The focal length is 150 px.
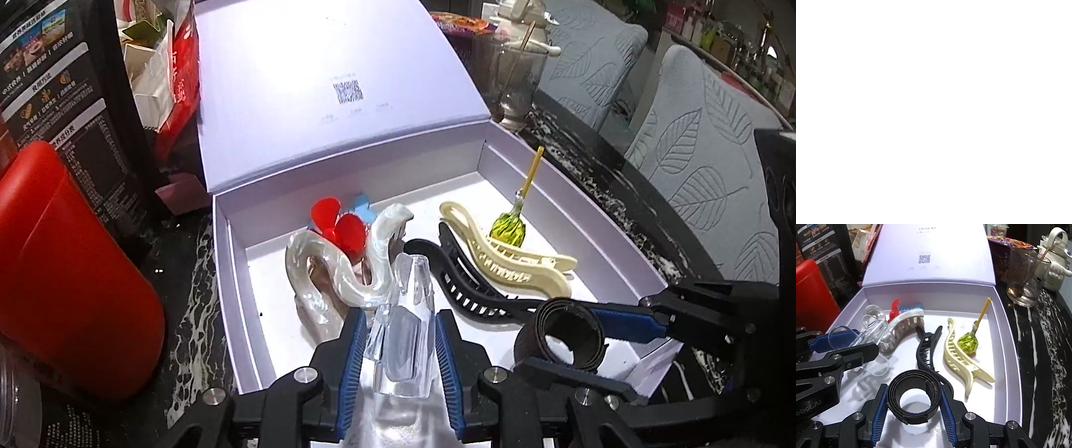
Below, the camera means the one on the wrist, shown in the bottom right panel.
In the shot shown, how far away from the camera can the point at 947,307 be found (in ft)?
0.79

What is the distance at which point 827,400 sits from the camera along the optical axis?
0.06m

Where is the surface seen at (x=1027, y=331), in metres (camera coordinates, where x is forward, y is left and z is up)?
(0.212, -0.162, 0.011)

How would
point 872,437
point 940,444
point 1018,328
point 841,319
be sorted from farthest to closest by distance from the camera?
point 1018,328 > point 841,319 > point 940,444 > point 872,437

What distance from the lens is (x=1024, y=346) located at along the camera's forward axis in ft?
0.63

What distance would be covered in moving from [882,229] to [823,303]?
8.23 inches

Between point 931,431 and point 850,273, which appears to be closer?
point 931,431

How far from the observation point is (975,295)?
0.21 m

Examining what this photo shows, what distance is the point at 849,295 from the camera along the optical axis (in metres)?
0.30

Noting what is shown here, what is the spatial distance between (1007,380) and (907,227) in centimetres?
31.9

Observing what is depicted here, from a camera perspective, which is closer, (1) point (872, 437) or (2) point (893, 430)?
(1) point (872, 437)

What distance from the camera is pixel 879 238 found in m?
0.25

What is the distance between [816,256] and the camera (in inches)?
8.04

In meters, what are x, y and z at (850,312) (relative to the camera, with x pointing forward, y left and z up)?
(0.202, 0.130, 0.041)

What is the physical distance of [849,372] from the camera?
175 millimetres

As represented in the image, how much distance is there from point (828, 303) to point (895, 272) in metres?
0.14

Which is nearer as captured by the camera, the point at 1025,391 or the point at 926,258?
the point at 1025,391

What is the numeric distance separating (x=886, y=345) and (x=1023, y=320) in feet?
0.77

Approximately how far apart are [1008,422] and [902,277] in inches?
8.97

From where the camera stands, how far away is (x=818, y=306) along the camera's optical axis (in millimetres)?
199

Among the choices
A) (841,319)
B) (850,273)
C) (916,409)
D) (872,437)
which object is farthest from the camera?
(850,273)

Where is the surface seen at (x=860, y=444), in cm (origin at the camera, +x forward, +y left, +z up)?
(5.2, 3.6, -5.5)

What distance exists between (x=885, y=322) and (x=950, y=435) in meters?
0.12
